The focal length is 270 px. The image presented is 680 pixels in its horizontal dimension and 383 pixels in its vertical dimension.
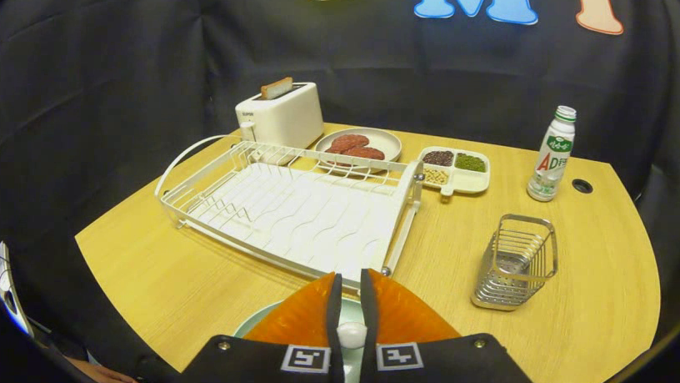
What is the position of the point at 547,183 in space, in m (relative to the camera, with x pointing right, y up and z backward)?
(0.365, 0.006, -0.384)

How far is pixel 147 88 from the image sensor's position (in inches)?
28.25

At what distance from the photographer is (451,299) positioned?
29.5cm

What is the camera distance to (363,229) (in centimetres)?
41.3

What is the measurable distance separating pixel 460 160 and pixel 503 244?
0.848 ft

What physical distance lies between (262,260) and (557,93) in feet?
2.681

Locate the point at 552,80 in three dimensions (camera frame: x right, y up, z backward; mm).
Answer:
(565, 321, -501)

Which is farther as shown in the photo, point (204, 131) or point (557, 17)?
point (204, 131)

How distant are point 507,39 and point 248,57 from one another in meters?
0.848

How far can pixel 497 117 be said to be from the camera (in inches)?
25.34

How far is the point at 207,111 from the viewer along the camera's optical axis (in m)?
0.984

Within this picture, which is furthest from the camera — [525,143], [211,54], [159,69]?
[211,54]

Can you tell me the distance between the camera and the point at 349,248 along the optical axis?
387 mm

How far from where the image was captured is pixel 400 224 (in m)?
0.407

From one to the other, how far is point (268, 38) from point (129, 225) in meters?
0.767

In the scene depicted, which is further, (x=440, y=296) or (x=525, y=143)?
(x=525, y=143)

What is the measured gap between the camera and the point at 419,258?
360 mm
